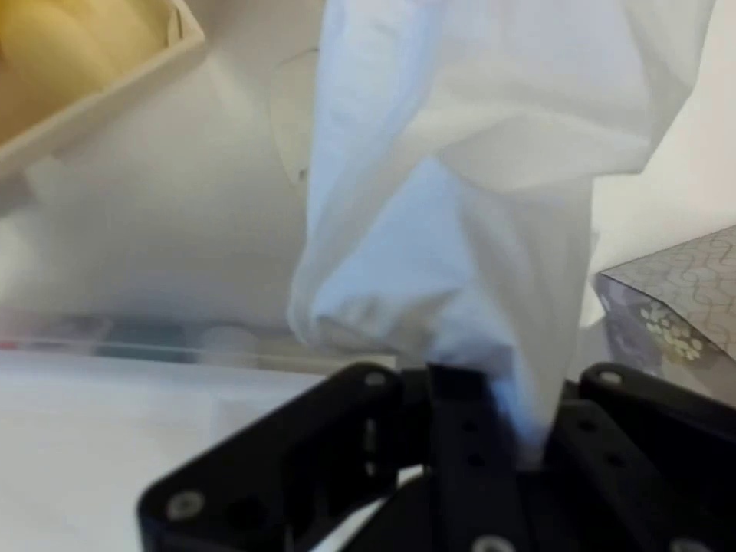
I'd like to know which is nearer the camera: the white lid at 45,475 or the white napkin at 497,192.
white napkin
camera to pixel 221,507 distance pls
Report lengths in cm.
8.4
For this image, determine the depth of pixel 524,86. Report lengths in cm.
12.6
how far between the white napkin at 497,192 and pixel 472,529
Report lengths in cm.
7.4
